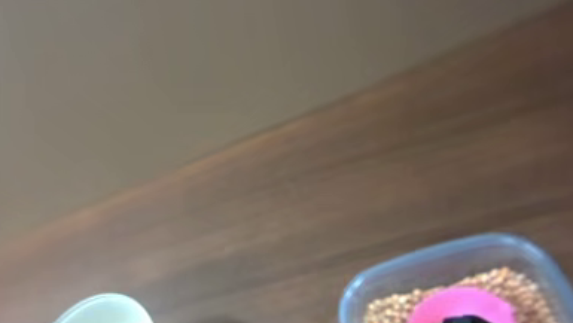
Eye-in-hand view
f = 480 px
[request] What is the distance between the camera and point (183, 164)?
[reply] 71.2cm
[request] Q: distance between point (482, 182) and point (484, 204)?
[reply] 2.6cm
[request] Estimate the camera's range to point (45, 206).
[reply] 73.8cm
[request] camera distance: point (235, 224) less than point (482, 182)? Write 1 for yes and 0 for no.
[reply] 0
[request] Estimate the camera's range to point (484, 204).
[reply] 49.3cm
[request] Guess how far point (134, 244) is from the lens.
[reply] 65.5cm
